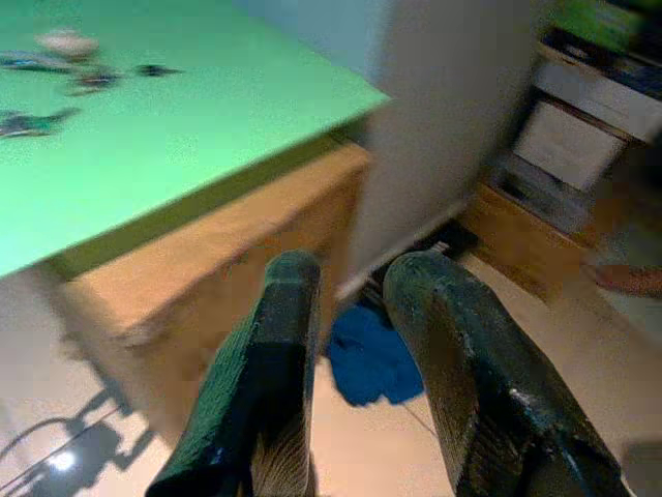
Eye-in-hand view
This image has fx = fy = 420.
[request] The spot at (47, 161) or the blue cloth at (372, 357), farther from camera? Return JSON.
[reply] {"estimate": "blue cloth at (372, 357)"}
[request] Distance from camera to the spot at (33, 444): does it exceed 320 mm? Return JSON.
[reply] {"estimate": true}
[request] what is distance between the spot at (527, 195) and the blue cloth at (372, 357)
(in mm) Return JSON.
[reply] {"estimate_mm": 469}
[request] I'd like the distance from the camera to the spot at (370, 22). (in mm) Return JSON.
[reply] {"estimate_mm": 451}
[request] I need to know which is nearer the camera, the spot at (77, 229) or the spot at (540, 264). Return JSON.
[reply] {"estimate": "spot at (77, 229)"}
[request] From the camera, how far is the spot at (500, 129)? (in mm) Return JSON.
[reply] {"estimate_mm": 893}
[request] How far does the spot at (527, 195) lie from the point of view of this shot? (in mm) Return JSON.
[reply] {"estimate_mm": 883}
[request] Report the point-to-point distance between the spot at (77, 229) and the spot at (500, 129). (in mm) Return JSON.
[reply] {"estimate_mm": 841}
